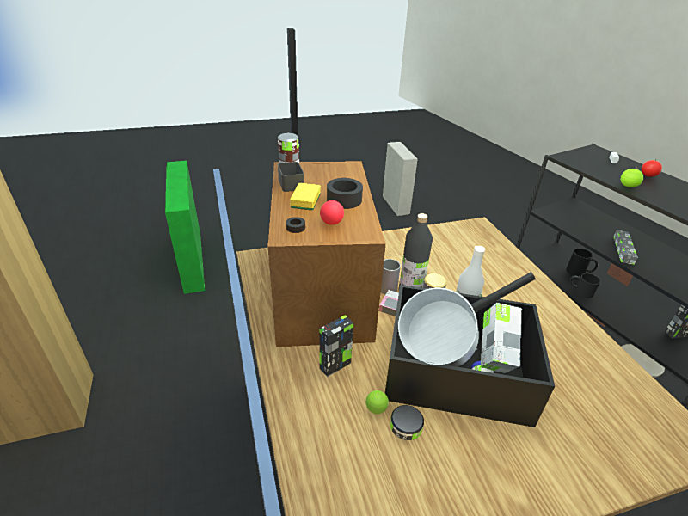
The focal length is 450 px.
- Estimate how far from the lens the can at pixel column 288, row 148 is. (Unit: m)
- 1.43 m.
- Estimate how far from the lens the box at pixel column 501, row 338 is. (Unit: m)
- 1.20 m.
- Estimate how far from the lens the mug at pixel column 390, row 275 is. (Unit: m)
- 1.53 m.
- Estimate how far from the lens the point at column 311, row 172 is. (Unit: m)
- 1.51 m.
- Estimate how far from the lens the point at column 454, row 305 is. (Unit: m)
- 1.26 m.
- Estimate how far from the lens the point at column 392, row 307 is. (Unit: m)
- 1.49 m.
- the depth at the point at column 475, row 274 (m)?
- 1.34 m.
- Straight-line distance, the point at column 454, row 305 to the point at column 392, row 307 (m)?
- 0.28 m.
